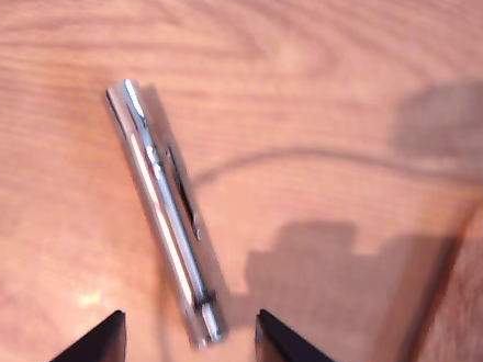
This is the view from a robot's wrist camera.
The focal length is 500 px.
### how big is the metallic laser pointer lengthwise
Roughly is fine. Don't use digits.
One hundred thirteen millimetres.

